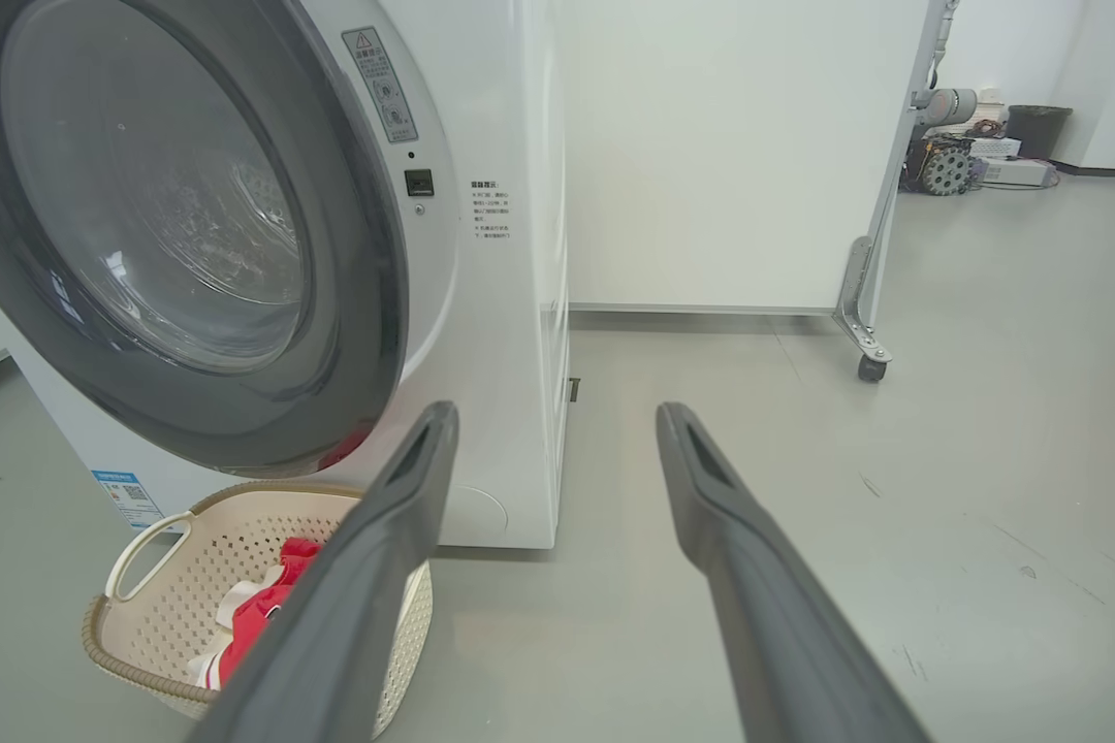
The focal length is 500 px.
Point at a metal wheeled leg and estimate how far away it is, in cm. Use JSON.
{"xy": [874, 359], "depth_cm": 92.9}
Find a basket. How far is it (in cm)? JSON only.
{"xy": [150, 625], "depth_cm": 49.0}
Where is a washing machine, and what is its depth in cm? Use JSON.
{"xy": [127, 117], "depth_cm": 42.4}
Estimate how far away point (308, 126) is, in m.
0.290
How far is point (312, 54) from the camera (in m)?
0.269
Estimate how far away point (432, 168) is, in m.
0.405
